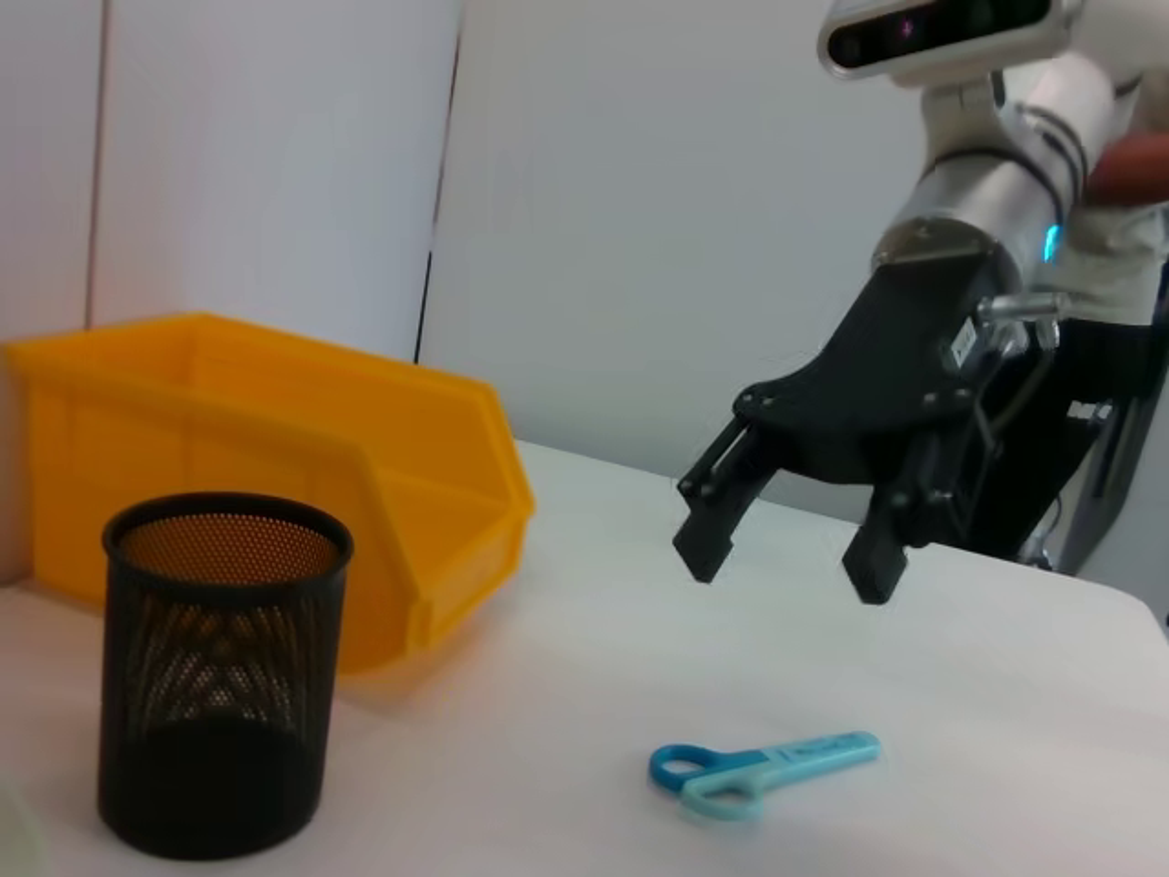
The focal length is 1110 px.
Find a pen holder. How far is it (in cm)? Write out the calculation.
Pixel: (225, 695)
Edges: (103, 673), (335, 679)
Size in pixels = sqrt((335 - 103)**2 + (679 - 673)**2) = 232 px
Real size ~ 7.6 cm
Distance = focal length * real size / size in pixels = 1110 * 7.6 / 232 = 36.4 cm
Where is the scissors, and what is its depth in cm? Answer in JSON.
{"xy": [758, 770], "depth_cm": 47.7}
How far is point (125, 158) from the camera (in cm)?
55.2
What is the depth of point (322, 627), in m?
0.381
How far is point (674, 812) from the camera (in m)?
0.452
